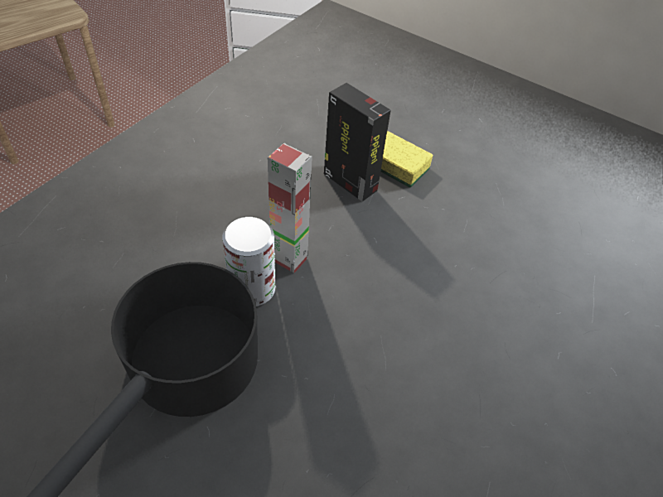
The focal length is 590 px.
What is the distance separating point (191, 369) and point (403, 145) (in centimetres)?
52.3

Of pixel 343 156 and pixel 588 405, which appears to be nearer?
pixel 588 405

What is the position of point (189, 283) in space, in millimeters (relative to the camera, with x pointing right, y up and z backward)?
(-189, -47, -784)

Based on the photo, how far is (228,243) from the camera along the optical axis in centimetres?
74.5

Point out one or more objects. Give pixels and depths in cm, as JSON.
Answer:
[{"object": "can", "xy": [251, 256], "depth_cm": 74.0}, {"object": "pot", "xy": [172, 344], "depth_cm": 78.2}, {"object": "box", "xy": [289, 205], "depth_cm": 76.7}]

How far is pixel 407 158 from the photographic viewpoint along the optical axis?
100.1 cm

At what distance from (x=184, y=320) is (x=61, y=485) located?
0.284 m

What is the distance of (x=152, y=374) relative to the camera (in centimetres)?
75.2

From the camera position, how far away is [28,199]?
936 mm

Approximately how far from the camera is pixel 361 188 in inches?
37.63

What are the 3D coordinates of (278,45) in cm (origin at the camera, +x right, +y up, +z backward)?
(-11.4, 43.4, -125.9)

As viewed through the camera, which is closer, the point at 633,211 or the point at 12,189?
the point at 633,211

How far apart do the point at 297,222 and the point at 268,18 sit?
1351 mm

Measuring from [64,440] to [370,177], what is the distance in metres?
0.567

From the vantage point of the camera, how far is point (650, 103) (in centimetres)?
111.5

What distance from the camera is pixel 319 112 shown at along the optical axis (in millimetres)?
1121

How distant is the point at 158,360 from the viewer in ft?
2.510

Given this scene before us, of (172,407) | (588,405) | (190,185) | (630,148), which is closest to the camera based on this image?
(172,407)
